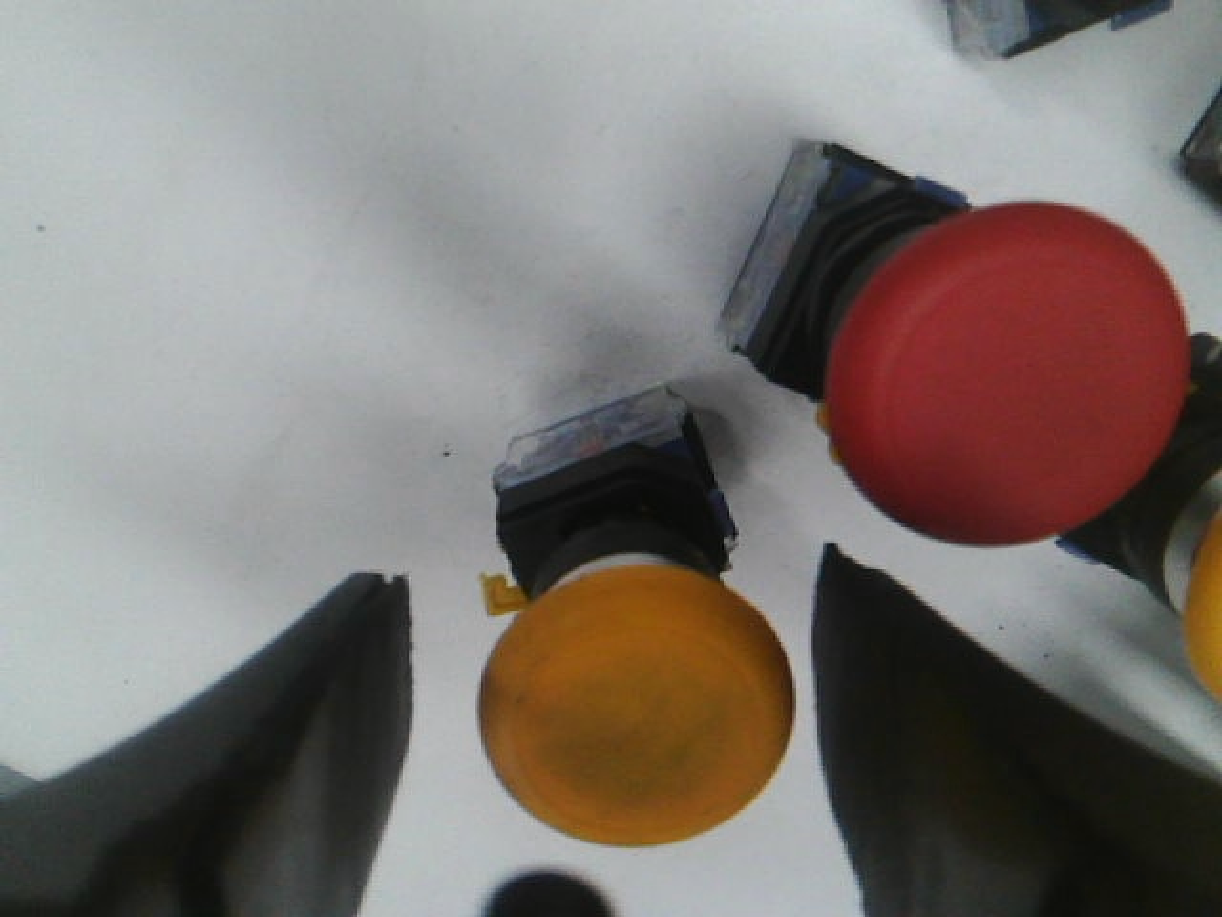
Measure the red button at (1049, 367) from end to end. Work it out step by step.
Physical size: about 3.7 cm
Edges: (828, 397), (1186, 350)
Size in pixels = sqrt((1186 - 828)^2 + (397 - 350)^2) = 361 px
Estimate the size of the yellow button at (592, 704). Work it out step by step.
Physical size: about 3.7 cm
Edges: (480, 704), (793, 704)
Size in pixels = 793 - 480 = 313 px
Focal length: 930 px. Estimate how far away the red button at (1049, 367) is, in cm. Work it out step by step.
Distance from the camera = focal length * physical size / size in pixels = 930 * 3.7 / 361 = 9.5 cm
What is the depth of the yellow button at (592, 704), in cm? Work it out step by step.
Distance from the camera = focal length * physical size / size in pixels = 930 * 3.7 / 313 = 11.0 cm
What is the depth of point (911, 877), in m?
0.091
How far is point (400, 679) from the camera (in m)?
0.116
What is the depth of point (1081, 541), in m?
0.145
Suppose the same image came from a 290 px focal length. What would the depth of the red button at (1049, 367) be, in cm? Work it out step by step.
Distance from the camera = focal length * physical size / size in pixels = 290 * 3.7 / 361 = 3.0 cm
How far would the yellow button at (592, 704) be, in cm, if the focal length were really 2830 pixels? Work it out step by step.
Distance from the camera = focal length * physical size / size in pixels = 2830 * 3.7 / 313 = 33.5 cm
